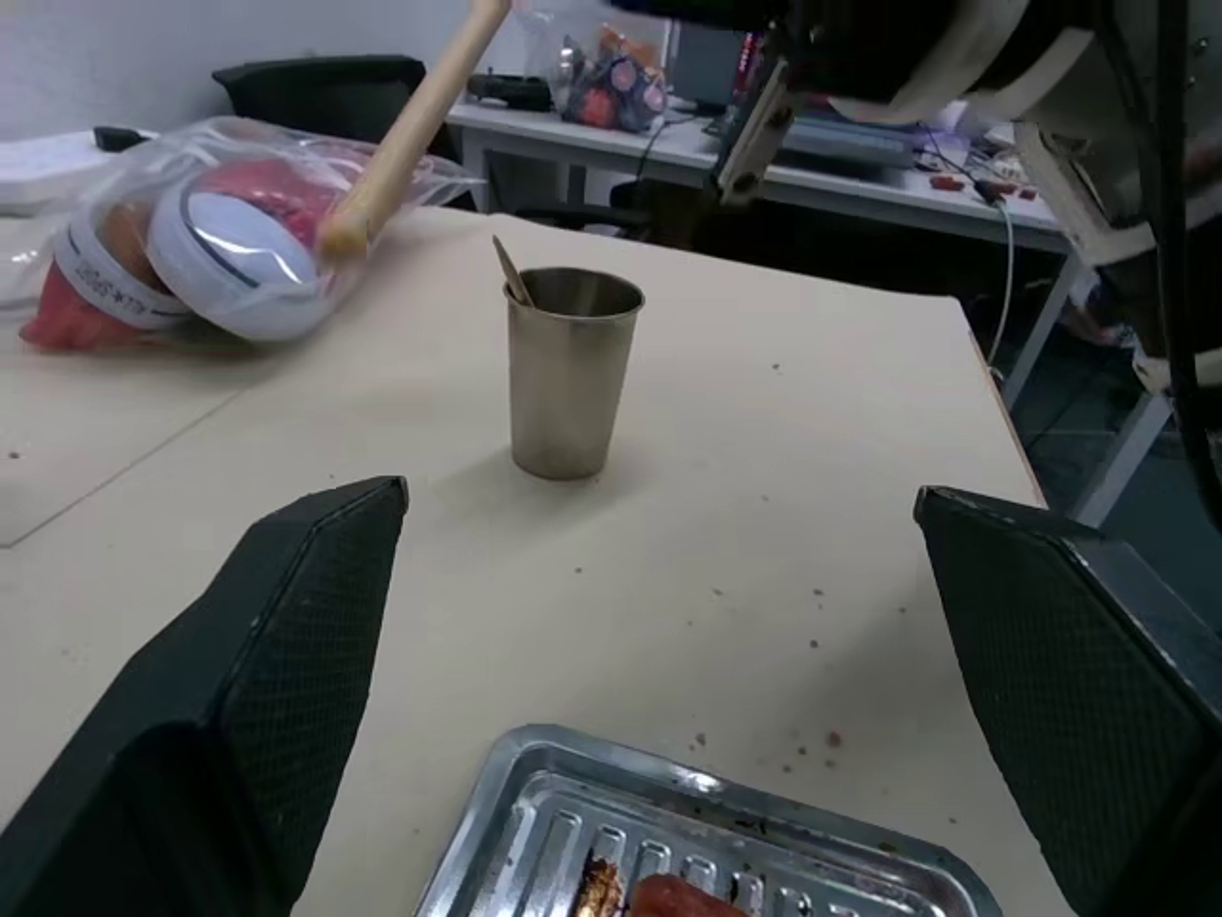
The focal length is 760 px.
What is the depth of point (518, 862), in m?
0.190
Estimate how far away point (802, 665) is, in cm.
26.7
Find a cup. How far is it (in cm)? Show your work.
Position in the image: (568, 373)
Endpoints: (532, 473), (580, 270)
Size in pixels = √((580 - 532)² + (473 - 270)²) = 209 px
Real size ≈ 9.8 cm
Depth = focal length × real size / size in pixels = 760 × 9.8 / 209 = 35.6 cm
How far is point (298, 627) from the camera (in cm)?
6.8
